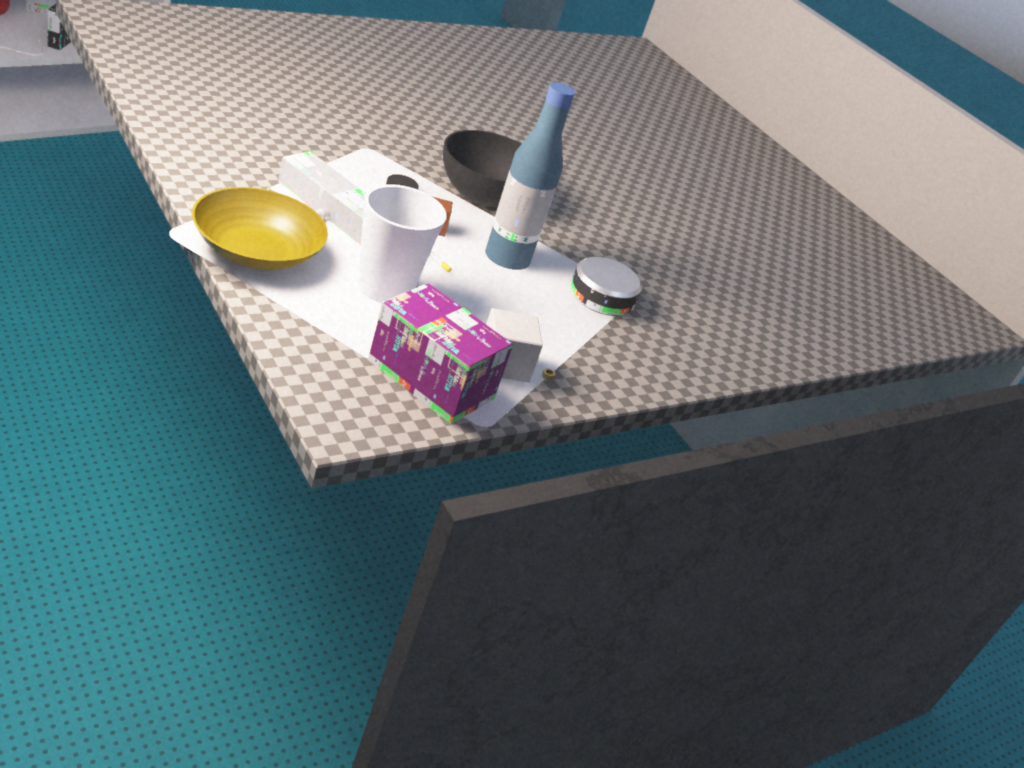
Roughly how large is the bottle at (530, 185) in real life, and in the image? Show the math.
Actual size ~ 23.6 cm
Edge pixels: (503, 267), (564, 84)
Apparent size = sqrt((564 - 503)**2 + (267 - 84)**2) = 193 px
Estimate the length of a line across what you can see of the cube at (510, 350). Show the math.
Actual size ~ 7.1 cm
Edge pixels: (506, 378), (518, 313)
Apparent size = sqrt((518 - 506)**2 + (378 - 313)**2) = 66 px
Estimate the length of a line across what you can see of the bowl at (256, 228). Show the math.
Actual size ~ 14.8 cm
Edge pixels: (192, 215), (325, 242)
Apparent size = sqrt((325 - 192)**2 + (242 - 215)**2) = 136 px
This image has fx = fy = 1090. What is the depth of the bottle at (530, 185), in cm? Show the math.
Depth = focal length * actual size / apparent size = 1090 * 23.6 / 193 = 133.3 cm
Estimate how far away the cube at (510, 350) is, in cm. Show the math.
Depth = focal length * actual size / apparent size = 1090 * 7.1 / 66 = 117.3 cm
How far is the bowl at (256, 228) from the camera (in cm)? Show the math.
Depth = focal length * actual size / apparent size = 1090 * 14.8 / 136 = 118.6 cm
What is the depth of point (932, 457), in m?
1.131
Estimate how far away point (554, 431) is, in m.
1.147
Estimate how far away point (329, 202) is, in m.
1.318
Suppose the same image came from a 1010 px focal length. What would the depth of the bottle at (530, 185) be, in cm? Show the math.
Depth = focal length * actual size / apparent size = 1010 * 23.6 / 193 = 123.5 cm
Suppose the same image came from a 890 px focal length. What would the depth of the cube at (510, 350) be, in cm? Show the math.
Depth = focal length * actual size / apparent size = 890 * 7.1 / 66 = 95.7 cm
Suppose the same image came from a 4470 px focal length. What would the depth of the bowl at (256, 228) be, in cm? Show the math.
Depth = focal length * actual size / apparent size = 4470 * 14.8 / 136 = 486.4 cm
